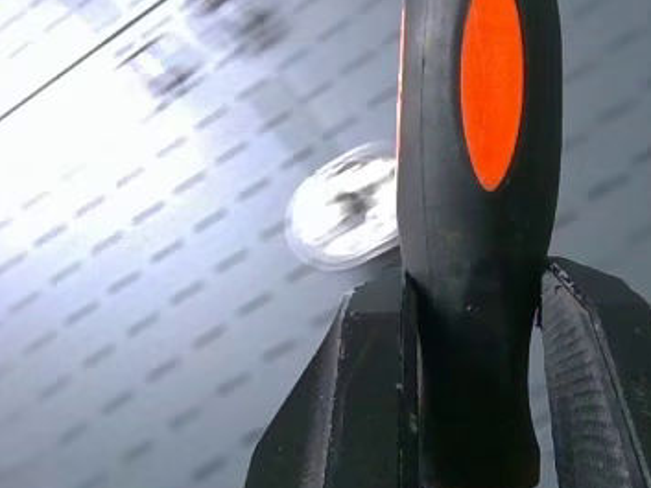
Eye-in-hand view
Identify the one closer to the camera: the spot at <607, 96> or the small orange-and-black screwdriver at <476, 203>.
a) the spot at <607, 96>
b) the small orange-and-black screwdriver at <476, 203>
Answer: b
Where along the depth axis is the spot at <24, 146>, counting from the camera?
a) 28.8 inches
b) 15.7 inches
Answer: b
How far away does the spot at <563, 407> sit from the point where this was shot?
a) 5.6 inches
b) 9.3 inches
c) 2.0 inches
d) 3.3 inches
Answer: d
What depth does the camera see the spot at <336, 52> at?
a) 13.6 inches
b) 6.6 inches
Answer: a
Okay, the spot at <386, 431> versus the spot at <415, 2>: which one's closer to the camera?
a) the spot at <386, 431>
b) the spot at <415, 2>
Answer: a
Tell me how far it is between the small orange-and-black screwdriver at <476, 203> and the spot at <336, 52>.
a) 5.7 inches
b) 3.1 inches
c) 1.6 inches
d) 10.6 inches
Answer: d
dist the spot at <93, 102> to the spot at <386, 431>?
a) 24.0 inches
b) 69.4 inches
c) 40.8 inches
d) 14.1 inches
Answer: d
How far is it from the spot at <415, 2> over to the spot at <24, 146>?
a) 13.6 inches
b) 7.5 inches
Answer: a
